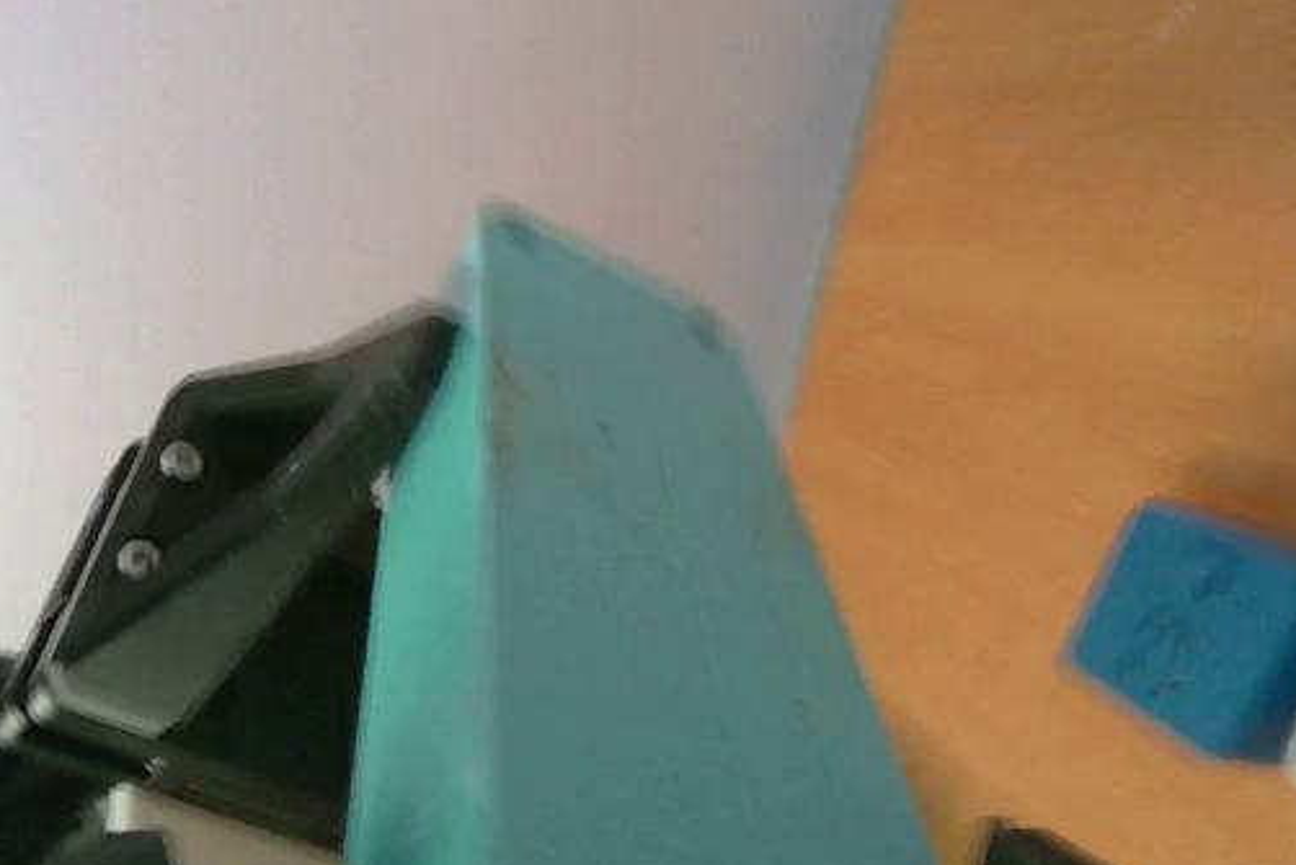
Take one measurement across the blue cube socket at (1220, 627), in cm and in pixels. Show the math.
True size ≈ 5.7 cm
Opposite edges: (1174, 729), (1261, 539)
Apparent size = √((1261 − 1174)² + (729 − 539)²) = 209 px
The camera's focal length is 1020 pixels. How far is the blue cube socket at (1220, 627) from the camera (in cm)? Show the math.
Distance from the camera = focal length × true size ÷ apparent size = 1020 × 5.7 ÷ 209 = 27.8 cm
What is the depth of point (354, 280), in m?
0.61
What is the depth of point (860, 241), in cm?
59.3
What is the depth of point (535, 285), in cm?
15.7
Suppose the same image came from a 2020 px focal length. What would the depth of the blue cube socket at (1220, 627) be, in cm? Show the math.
Distance from the camera = focal length × true size ÷ apparent size = 2020 × 5.7 ÷ 209 = 55.1 cm
